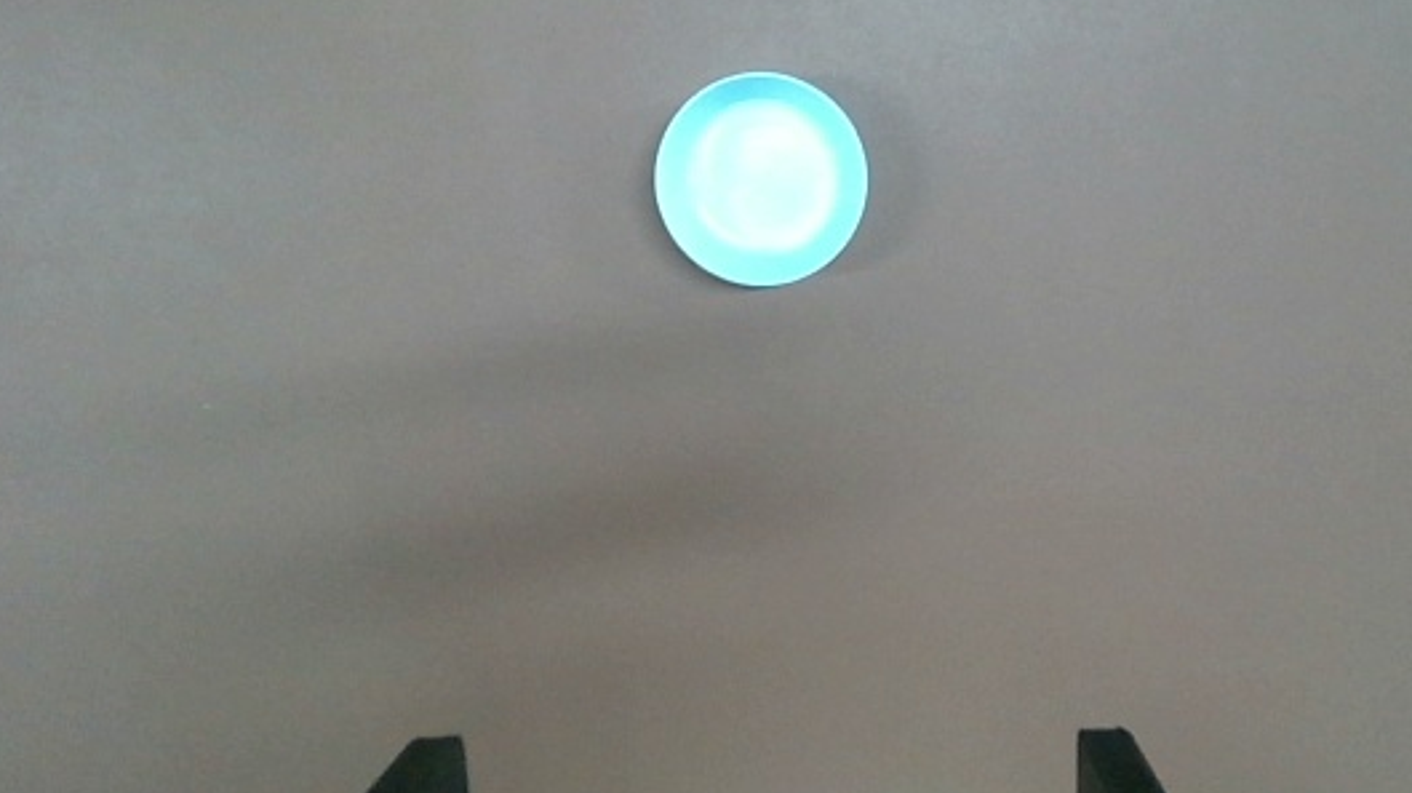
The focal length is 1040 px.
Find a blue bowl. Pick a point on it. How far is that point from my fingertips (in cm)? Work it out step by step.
Where the fingertips would meet: at (774, 748), depth ≈ 16.4 cm
Blue bowl: at (756, 180), depth ≈ 61.8 cm
Forward = object depth − fingertip depth = 61.8 − 16.4 = 45.4 cm
Right of the fingertips ≈ -4.0 cm
Down from the fingertips ≈ -17.5 cm
Total distance = √(forward² + right² + down²) = √(45.4² + (-4.0)² + (-17.5)²) = 48.8 cm
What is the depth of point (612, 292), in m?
0.64
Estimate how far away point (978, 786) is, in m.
0.73
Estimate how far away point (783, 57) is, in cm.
61.3
